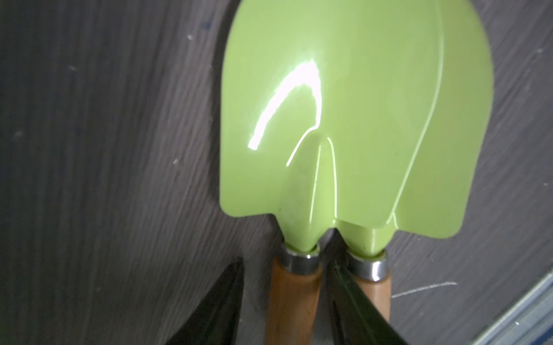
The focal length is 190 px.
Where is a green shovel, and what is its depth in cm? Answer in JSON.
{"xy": [358, 84], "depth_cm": 6.4}
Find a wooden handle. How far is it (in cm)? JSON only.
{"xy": [294, 291], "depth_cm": 7.8}
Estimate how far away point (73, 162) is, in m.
0.068
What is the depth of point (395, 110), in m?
0.065
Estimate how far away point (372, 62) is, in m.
0.061
